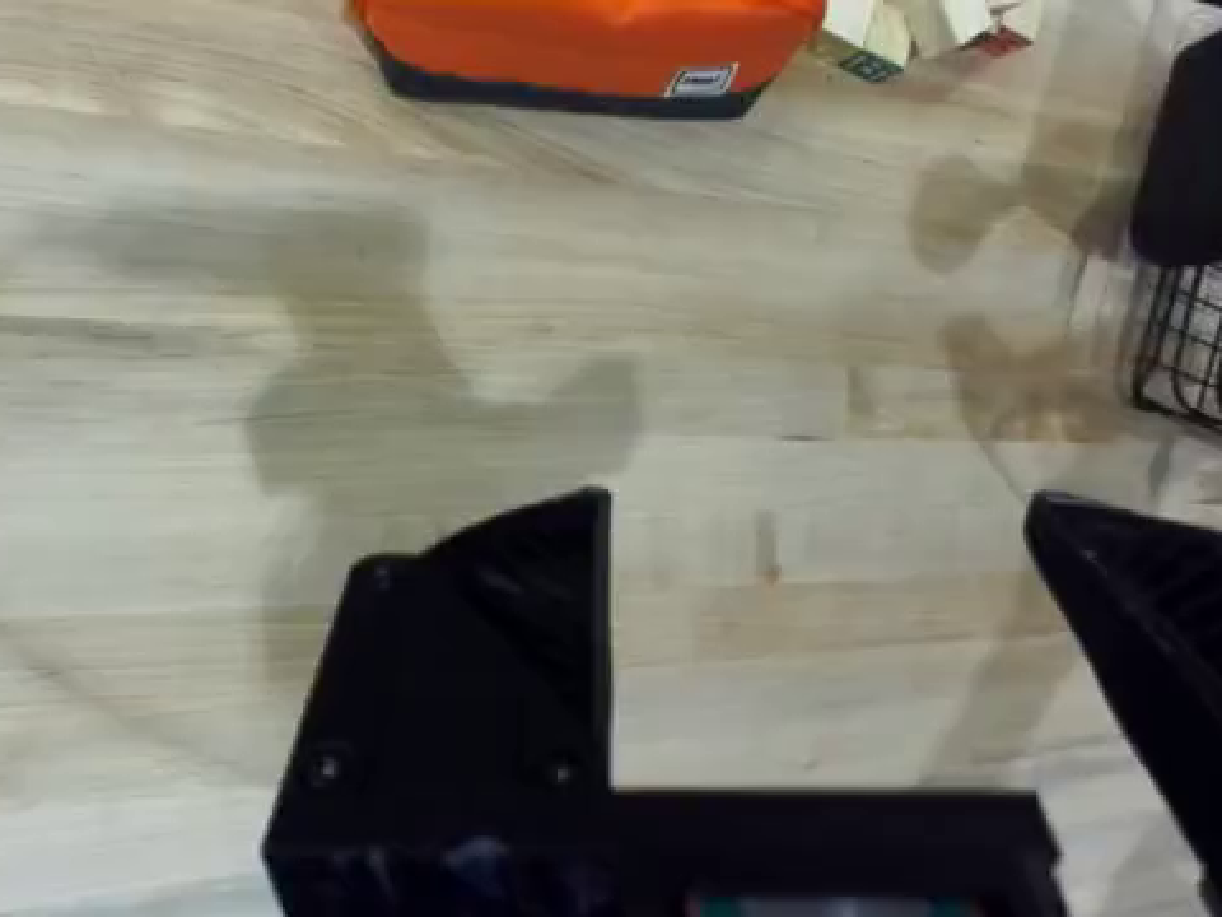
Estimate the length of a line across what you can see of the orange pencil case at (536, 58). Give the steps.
Real size: about 20.8 cm
Edges: (378, 58), (787, 58)
Size in pixels = 787 - 378 = 409 px
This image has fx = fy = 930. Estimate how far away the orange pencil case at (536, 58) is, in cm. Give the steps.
Depth = focal length * real size / size in pixels = 930 * 20.8 / 409 = 47.3 cm
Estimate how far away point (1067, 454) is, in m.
0.66
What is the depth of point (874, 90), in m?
0.57
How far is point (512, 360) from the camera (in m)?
0.50
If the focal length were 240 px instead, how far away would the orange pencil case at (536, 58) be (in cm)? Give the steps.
Depth = focal length * real size / size in pixels = 240 * 20.8 / 409 = 12.2 cm
